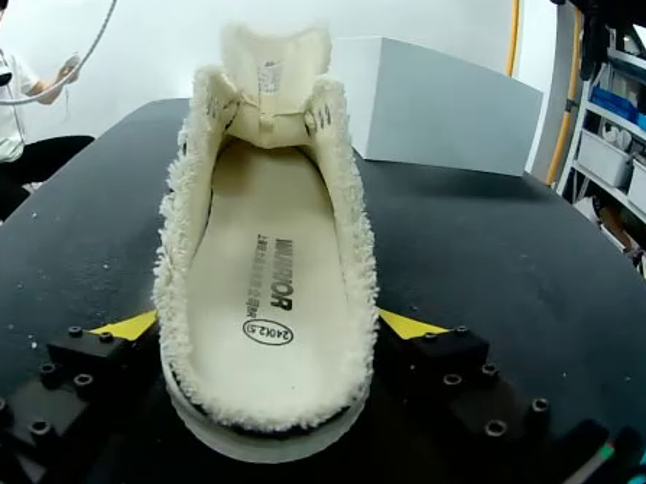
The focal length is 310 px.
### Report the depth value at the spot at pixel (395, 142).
Close to 335mm.

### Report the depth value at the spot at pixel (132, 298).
Close to 128mm.

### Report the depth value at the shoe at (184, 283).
Close to 82mm.

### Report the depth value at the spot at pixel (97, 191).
Close to 203mm.

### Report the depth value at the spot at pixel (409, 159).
Close to 353mm.

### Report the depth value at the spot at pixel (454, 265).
Close to 196mm.

